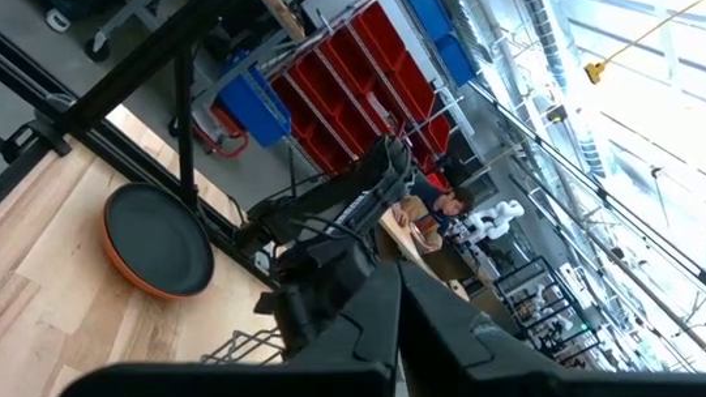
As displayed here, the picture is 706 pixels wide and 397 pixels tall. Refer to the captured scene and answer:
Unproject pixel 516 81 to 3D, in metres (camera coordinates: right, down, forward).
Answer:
(1.904, -1.363, 4.911)

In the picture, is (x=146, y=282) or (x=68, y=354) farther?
(x=146, y=282)

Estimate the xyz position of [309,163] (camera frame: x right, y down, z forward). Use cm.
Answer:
(-39.4, -31.7, 388.9)

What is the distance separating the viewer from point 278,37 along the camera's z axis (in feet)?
7.86

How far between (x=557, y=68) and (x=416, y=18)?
6.931ft

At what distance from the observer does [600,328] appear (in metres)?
5.05

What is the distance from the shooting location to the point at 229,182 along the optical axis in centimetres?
274.8

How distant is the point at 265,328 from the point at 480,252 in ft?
11.11

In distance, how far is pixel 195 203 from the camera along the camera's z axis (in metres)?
0.75

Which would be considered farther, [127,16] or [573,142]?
[573,142]

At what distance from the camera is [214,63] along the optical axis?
8.697ft

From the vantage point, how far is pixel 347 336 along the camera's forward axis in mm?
66

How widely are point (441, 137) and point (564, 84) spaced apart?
69.42 inches

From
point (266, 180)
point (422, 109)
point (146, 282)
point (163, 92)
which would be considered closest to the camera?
point (146, 282)

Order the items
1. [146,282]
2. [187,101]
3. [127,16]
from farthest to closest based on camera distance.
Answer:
[127,16]
[187,101]
[146,282]

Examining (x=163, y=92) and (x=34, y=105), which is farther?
(x=163, y=92)

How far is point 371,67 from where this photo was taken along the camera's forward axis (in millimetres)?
3637

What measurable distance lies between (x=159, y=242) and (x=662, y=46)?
4686 millimetres

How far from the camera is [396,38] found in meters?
3.56

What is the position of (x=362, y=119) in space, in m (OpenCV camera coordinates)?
(0.083, -0.714, 3.835)

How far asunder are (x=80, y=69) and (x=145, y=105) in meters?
0.39

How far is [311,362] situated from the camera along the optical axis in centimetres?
5.7

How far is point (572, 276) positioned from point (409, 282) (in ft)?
19.43
